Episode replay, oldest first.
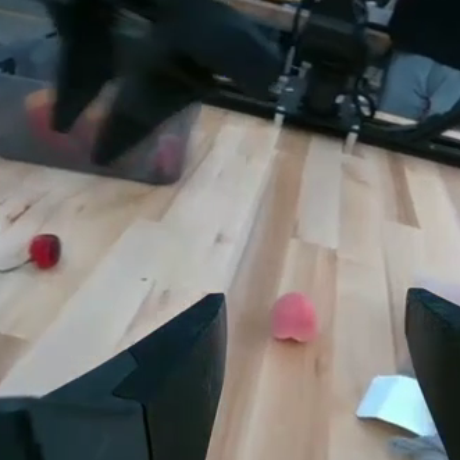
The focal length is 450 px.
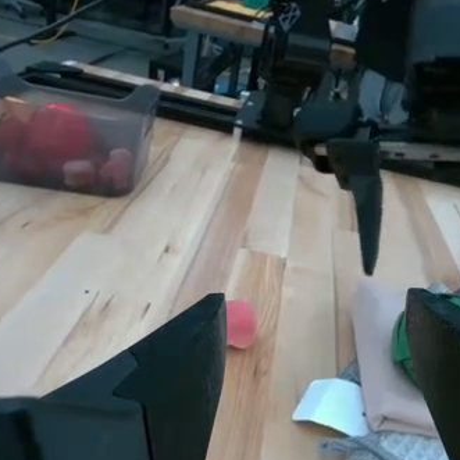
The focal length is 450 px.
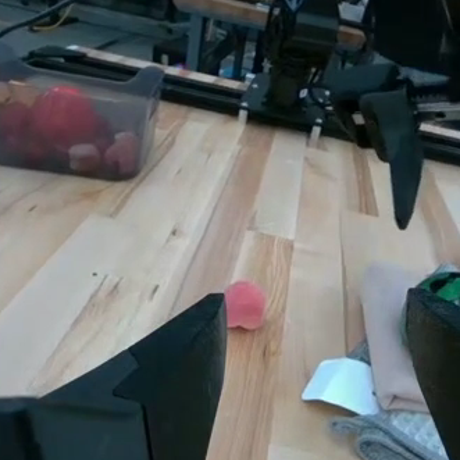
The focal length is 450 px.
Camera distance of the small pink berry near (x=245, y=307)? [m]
From the viewpoint of this photo, the small pink berry near (x=245, y=307) is 0.295 m away.
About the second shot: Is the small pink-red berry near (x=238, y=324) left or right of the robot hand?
Horizontally, the small pink-red berry near (x=238, y=324) is offset from the gripper to the left.
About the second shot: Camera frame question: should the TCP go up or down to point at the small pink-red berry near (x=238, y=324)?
Aiming the end effector at the small pink-red berry near (x=238, y=324) requires, in the camera image, a move down.
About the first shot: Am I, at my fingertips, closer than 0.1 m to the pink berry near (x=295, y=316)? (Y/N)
N
